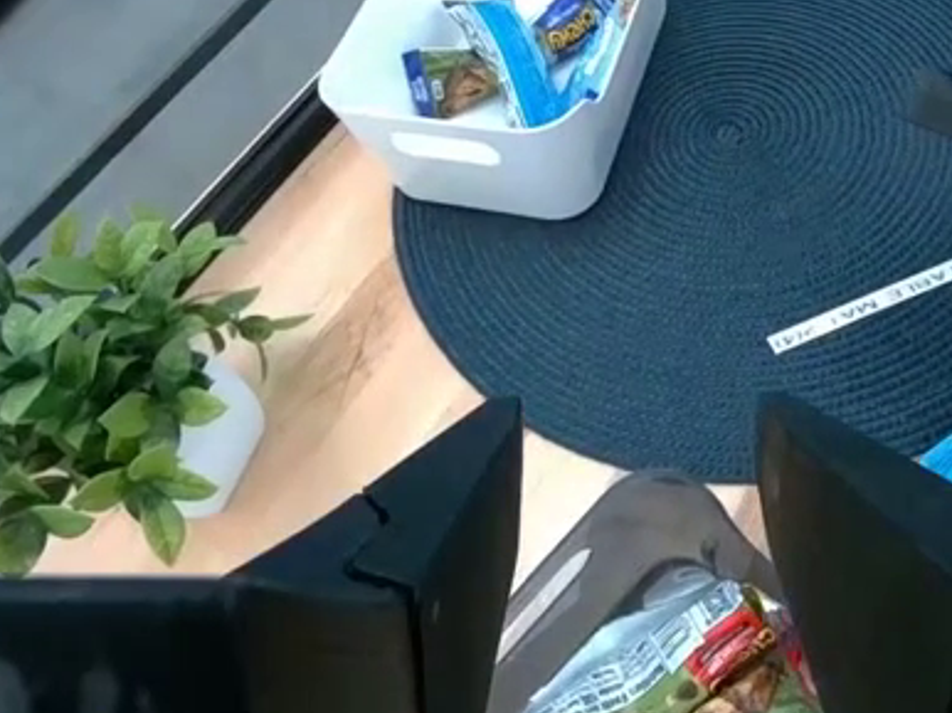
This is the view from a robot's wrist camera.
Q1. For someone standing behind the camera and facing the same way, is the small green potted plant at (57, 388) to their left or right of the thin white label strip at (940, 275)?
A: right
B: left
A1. B

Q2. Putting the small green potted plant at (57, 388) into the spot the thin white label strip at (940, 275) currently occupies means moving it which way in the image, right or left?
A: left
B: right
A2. B

